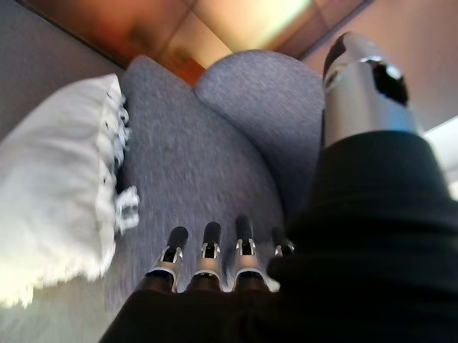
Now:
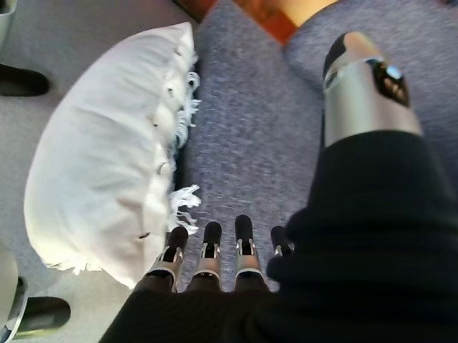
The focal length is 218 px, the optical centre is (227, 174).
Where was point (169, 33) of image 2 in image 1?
[100, 82]
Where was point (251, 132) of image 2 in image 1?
[174, 149]
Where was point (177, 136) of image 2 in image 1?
[115, 157]
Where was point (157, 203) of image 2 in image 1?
[106, 204]
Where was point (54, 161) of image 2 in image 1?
[11, 184]
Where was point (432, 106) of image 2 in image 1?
[299, 122]
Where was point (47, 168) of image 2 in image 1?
[4, 192]
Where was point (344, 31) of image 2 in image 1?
[232, 77]
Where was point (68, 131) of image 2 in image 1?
[22, 160]
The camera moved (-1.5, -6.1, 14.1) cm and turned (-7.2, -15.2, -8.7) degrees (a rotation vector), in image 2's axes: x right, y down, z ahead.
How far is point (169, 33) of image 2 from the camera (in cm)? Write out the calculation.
Match in image 1: (100, 82)
Lens distortion: small
Corrected for the turn = (100, 82) rotated by (7.2, 15.2, 8.7) degrees = (179, 46)
Parallax in y = 46 − 33 = 13 px
Pixels from centre = 46 − 174 = -128 px
Depth = (focal length × move down − pixels from centre × move ahead) ÷ parallax = (218 × (-6.1) − (-128) × 14.1) ÷ 13 = (-1329.8 − (-1804.8)) ÷ 13 = 475 ÷ 13 = 36.5 cm
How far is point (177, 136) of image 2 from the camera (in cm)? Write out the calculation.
Match in image 1: (115, 157)
Lens distortion: small
Corrected for the turn = (115, 157) rotated by (7.2, 15.2, 8.7) degrees = (184, 120)
Parallax in y = 120 − 136 = -16 px
Pixels from centre = 120 − 174 = -54 px
Depth = (focal length × move down − pixels from centre × move ahead) ÷ parallax = (218 × (-6.1) − (-54) × 14.1) ÷ (-16) = (-1329.8 − (-761.4)) ÷ (-16) = -568.4 ÷ (-16) = 35.5 cm
